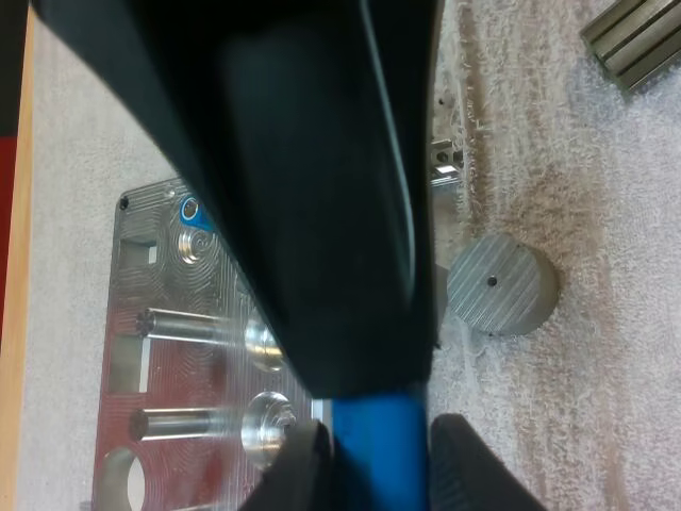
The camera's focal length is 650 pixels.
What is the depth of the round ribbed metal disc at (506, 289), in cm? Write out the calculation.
Actual size ≈ 5.3 cm
Edges: (455, 263), (550, 312)
Size in pixels = √((550 - 455)² + (312 - 263)²) = 107 px
Depth = focal length × actual size / size in pixels = 650 × 5.3 / 107 = 32.2 cm
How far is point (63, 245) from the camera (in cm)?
60.2
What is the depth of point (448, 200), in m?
0.380
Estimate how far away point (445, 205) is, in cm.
38.0
